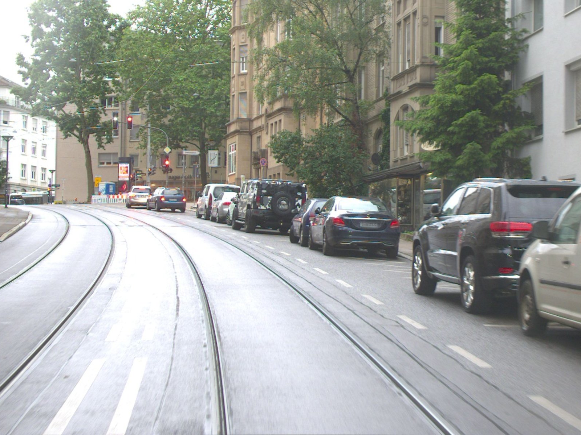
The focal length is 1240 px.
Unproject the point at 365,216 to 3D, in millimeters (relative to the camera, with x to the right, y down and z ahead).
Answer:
(1762, -13, 29105)

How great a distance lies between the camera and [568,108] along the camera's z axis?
34913mm

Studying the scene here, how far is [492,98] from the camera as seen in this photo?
37.3 m

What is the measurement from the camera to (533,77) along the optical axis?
38.1 meters

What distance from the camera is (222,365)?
11.1 meters

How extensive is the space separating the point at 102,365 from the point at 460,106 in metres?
26.9

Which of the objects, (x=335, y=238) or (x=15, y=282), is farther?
(x=335, y=238)

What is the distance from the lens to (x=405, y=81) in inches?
1979

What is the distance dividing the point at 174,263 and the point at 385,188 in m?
27.6

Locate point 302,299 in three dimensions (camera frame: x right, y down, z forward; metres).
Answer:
(0.18, 1.17, 17.98)

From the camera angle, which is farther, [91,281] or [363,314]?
[91,281]

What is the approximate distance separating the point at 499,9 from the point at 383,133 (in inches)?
724

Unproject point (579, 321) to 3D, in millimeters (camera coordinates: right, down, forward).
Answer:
(2844, 1019, 12230)

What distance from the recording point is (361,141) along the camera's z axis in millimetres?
51595

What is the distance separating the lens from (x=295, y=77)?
5169 cm

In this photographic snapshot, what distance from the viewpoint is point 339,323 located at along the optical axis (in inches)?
582

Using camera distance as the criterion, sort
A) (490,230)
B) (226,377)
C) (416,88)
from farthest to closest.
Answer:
(416,88) > (490,230) > (226,377)

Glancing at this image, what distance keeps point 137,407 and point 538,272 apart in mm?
5913

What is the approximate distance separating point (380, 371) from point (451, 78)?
28.0 m

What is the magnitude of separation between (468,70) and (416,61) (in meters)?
11.3

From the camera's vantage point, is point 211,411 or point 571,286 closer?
point 211,411

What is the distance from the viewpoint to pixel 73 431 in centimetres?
828

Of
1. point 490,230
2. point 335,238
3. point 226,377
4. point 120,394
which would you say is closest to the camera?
point 120,394
